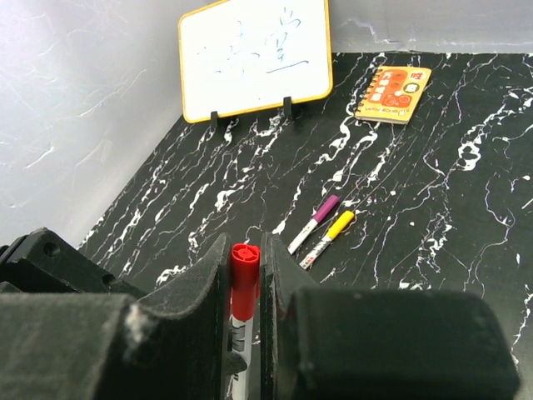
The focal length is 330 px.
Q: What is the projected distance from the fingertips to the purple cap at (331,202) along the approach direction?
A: About 0.188 meters.
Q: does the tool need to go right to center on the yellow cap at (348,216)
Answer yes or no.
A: Yes
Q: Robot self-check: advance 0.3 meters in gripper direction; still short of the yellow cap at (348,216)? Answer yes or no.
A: No
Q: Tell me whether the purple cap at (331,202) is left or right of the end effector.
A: The purple cap at (331,202)? right.
